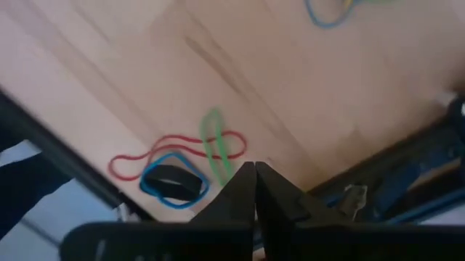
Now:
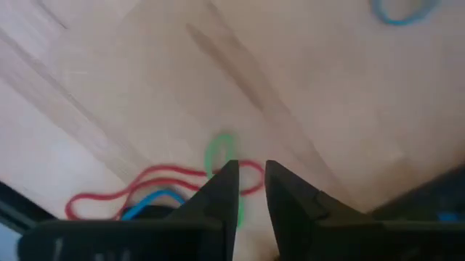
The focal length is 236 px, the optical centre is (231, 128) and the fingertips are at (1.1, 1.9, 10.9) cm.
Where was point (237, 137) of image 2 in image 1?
[223, 113]
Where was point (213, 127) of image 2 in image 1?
[205, 106]
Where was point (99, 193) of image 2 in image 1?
[130, 155]
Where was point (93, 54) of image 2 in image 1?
[126, 58]
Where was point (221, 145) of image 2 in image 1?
[211, 119]
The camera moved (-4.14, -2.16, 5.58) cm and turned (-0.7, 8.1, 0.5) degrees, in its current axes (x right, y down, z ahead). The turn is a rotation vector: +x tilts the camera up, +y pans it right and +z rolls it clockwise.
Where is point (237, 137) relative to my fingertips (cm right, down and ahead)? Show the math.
Same point in image 1: (223, 113)
Lens distortion: small
With the camera's turn undone = (223, 113) rotated by (0.7, -8.1, -0.5) degrees = (189, 110)
Shift in x = 189 - 237 = -48 px
Pixels from centre = 189 - 231 = -42 px
Depth = (focal length × move right - pixels from centre × move ahead) / shift = (236 × (-4.14) - (-42) × 5.58) / (-48) = (-977.04 - (-234.36)) / (-48) = -742.68 / (-48) = 15.5 cm
Right of the camera = (x - centre x) × depth / focal length = (237 - 231) × 15.5 / 236 = 0.4 cm
Down from the camera = (y - centre y) × depth / focal length = (137 - 128) × 15.5 / 236 = 0.6 cm
Offset = (right, down, depth) - fingertips = (0.4, 0.6, 15.5) - (1.1, 1.9, 10.9) = (-0.7, -1.3, 4.6) cm
Between the fingers? no
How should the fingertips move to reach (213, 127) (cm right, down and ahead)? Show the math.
Same point in image 1: (205, 106)
Lens distortion: small
With the camera's turn undone = (205, 106) rotated by (0.7, -8.1, -0.5) degrees = (170, 103)
Shift in x = 170 - 213 = -43 px
Pixels from centre = 170 - 231 = -61 px
Depth = (focal length × move right - pixels from centre × move ahead) / shift = (236 × (-4.14) - (-61) × 5.58) / (-43) = (-977.04 - (-340.38)) / (-43) = -636.66 / (-43) = 14.8 cm
Right of the camera = (x - centre x) × depth / focal length = (213 - 231) × 14.8 / 236 = -1.1 cm
Down from the camera = (y - centre y) × depth / focal length = (127 - 128) × 14.8 / 236 = -0.1 cm
Offset = (right, down, depth) - fingertips = (-1.1, -0.1, 14.8) - (1.1, 1.9, 10.9) = (-2.2, -2.0, 3.9) cm
Between the fingers? no
